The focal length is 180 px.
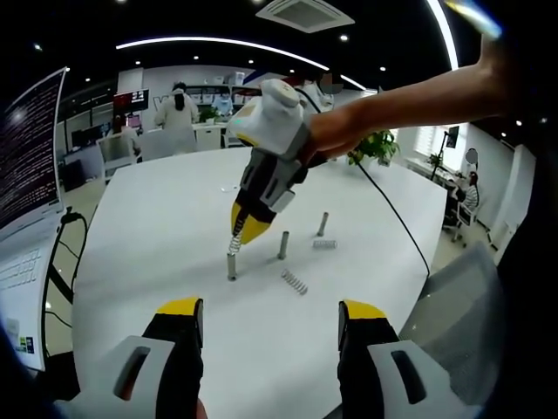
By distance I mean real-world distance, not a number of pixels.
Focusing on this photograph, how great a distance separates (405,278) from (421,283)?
0.158 ft

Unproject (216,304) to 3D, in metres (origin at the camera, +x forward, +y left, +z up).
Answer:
(0.247, 0.087, -0.130)

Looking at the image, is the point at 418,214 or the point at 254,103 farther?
the point at 418,214

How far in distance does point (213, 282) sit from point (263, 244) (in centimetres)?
13.4

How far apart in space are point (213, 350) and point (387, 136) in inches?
39.07

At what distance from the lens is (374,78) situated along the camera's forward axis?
3.86 meters

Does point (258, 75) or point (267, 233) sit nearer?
point (267, 233)

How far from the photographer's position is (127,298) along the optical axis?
0.693 feet

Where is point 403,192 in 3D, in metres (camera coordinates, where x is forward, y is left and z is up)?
(0.799, -0.683, 0.135)

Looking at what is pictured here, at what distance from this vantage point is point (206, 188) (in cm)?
57.1

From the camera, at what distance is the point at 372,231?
0.46 metres

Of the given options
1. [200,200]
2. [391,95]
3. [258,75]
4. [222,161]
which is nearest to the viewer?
[391,95]

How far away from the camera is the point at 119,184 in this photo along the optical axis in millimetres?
567

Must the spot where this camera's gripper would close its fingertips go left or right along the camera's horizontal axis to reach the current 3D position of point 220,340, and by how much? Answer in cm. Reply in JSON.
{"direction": "left", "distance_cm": 7.6}

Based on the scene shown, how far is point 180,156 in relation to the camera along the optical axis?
0.92m

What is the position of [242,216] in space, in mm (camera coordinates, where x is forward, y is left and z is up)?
(253, 44, 1)

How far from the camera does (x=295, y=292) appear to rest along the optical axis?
0.28m

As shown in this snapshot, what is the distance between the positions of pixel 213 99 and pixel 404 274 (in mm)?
5854

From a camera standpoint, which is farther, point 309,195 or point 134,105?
point 134,105

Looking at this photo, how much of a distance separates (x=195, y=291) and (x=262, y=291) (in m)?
0.11

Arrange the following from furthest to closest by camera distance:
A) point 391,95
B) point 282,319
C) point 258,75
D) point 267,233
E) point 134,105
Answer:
point 258,75 > point 134,105 > point 267,233 > point 282,319 > point 391,95

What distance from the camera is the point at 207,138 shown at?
2.61 meters

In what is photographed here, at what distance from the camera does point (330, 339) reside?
212 mm

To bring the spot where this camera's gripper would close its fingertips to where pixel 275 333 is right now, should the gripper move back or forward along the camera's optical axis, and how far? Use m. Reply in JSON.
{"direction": "forward", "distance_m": 0.102}

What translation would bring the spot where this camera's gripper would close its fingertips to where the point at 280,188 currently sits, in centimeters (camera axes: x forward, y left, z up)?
(9.6, -0.3, 9.3)

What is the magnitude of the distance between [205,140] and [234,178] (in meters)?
2.41

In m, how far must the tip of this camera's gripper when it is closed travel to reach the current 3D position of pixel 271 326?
0.15
